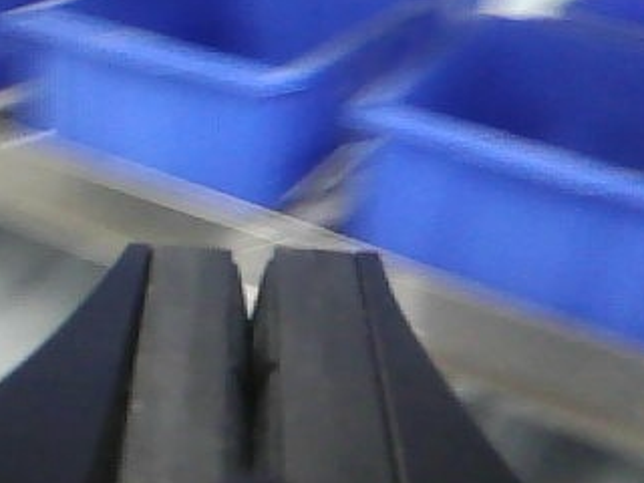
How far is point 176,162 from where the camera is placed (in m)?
1.139

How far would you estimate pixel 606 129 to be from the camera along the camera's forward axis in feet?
4.437

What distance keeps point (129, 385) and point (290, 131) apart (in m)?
1.012

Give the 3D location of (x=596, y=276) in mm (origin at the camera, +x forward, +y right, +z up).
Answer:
(968, 253, -30)

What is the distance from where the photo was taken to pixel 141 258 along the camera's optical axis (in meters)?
0.112

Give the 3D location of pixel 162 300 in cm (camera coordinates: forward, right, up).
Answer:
(10.1, -1.6, -0.6)

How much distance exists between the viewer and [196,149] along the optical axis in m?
1.117

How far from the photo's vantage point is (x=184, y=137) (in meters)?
1.115

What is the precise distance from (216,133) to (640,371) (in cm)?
48.3

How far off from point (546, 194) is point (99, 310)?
0.877 metres

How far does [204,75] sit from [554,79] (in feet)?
1.773

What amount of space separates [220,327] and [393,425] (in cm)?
1.9

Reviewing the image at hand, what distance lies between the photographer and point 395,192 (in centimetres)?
103.5

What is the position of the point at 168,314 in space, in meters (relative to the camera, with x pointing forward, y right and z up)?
(0.099, -0.015, -0.007)

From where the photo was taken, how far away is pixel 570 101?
1359 millimetres

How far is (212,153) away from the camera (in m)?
1.110

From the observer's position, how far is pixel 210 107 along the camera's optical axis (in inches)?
42.10
